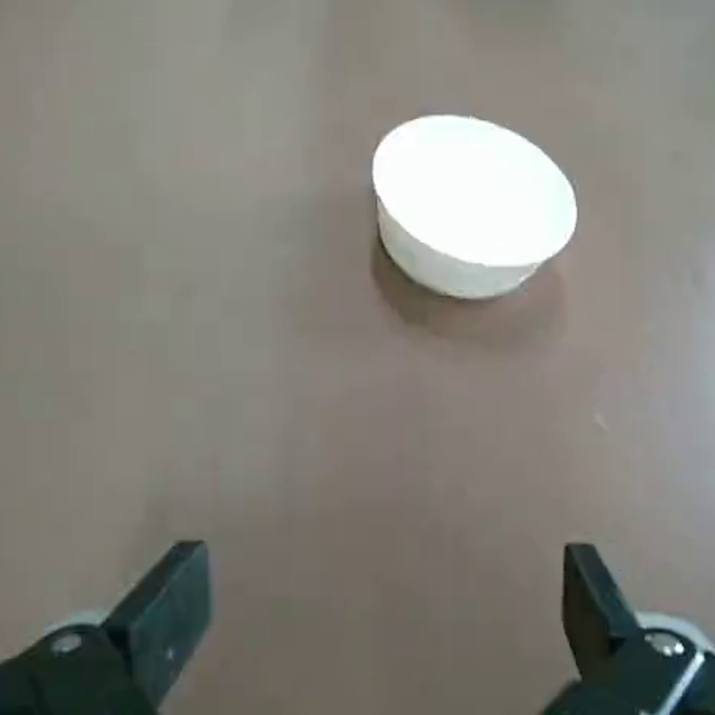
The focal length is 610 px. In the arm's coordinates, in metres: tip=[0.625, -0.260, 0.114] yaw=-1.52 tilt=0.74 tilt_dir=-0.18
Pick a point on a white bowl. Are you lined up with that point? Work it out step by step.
White bowl: at (474, 205)
Where the gripper would land if lowered straight down: (349, 625)
Offset right in the picture ~ 0.055 m
Offset up in the picture ~ 0.230 m
Picture right, in the arm's axes = (cos(yaw), sin(yaw)) = (cos(-1.52), sin(-1.52)) = (0.051, -0.999)
Picture up, in the arm's axes = (-sin(yaw), cos(yaw)) = (0.999, 0.051)
Move = offset right * picture right + offset up * picture up = 0.055 * (0.051, -0.999) + 0.230 * (0.999, 0.051) = (0.233, -0.043) m
Target = tip + move = (0.625, -0.260) + (0.233, -0.043) = (0.858, -0.303) m
Distance to move = sqrt(0.233**2 + (-0.043)**2) = 0.237 m
Lined up (within 0.02 m)? 0.237 >= 0.02, so no
